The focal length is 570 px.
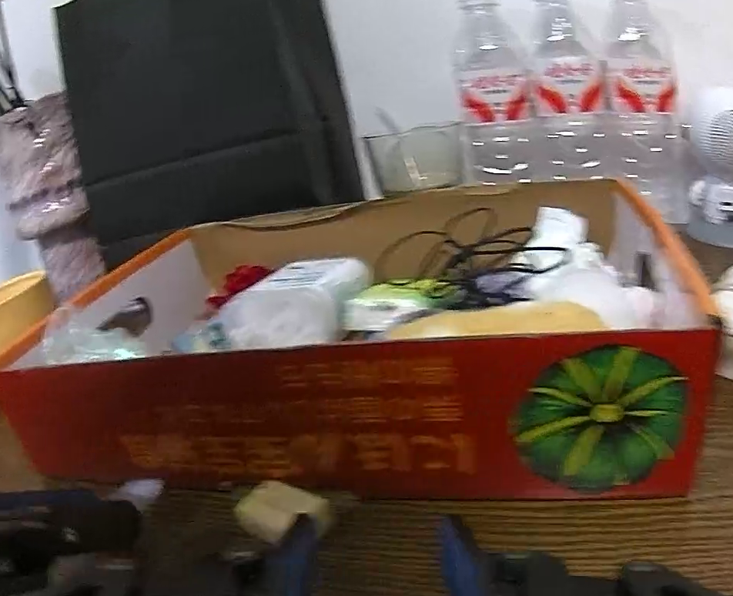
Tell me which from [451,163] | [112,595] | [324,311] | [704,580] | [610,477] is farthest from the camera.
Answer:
[451,163]

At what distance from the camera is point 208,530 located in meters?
0.212

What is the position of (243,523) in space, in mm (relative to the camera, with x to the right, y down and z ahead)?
(-49, 87, 208)

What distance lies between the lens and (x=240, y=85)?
0.442 meters

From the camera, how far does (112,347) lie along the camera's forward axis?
281 millimetres

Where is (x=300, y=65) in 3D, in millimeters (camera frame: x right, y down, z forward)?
(-54, -194, 446)

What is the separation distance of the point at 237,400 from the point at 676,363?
0.151 meters

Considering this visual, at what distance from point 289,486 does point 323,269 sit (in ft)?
0.546

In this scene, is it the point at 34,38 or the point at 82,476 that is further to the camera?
the point at 34,38

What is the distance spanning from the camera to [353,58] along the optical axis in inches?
20.48

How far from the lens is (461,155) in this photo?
0.499 metres

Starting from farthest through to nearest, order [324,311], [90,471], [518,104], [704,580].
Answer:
[518,104] → [324,311] → [90,471] → [704,580]

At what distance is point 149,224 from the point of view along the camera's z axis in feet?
1.710

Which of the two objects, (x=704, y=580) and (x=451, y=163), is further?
(x=451, y=163)

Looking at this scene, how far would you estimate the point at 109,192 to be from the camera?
521 mm

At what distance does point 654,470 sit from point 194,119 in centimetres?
44.0

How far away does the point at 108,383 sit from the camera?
21.9 centimetres

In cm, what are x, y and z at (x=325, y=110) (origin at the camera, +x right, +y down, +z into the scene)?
(-3.6, -16.6, 48.7)

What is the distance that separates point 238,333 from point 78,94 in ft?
1.162

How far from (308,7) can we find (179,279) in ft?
0.865

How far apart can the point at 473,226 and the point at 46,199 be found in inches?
17.61

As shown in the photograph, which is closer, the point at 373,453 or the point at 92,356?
the point at 373,453

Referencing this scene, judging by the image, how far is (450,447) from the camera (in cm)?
19.1
